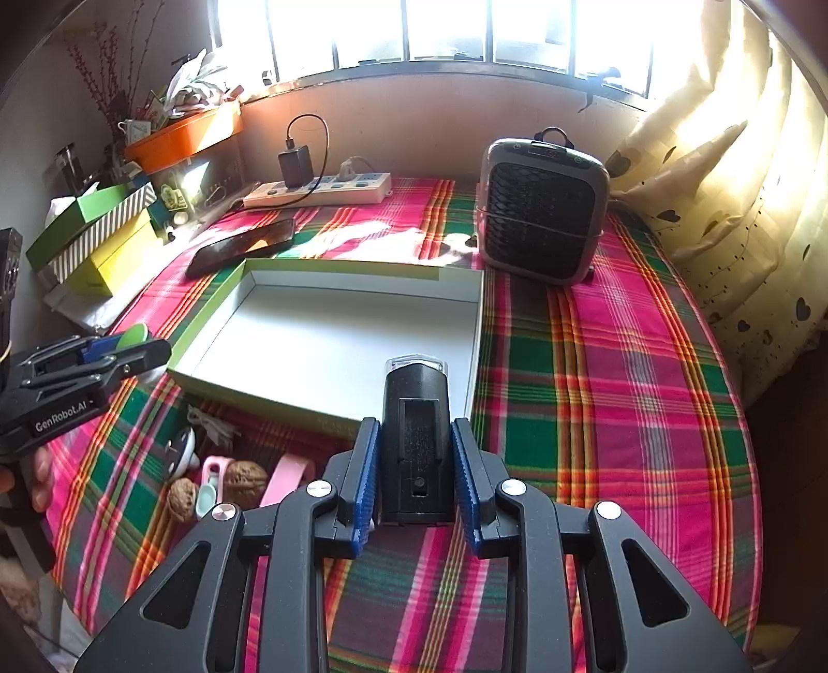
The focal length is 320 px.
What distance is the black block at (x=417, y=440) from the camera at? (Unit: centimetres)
Approx. 10.5 centimetres

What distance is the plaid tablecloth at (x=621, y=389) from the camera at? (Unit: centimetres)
Approx. 21.1 centimetres

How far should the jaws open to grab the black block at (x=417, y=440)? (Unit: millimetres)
Approx. 23 millimetres

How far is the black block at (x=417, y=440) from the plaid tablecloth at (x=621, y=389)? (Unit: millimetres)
Approx. 195 millimetres

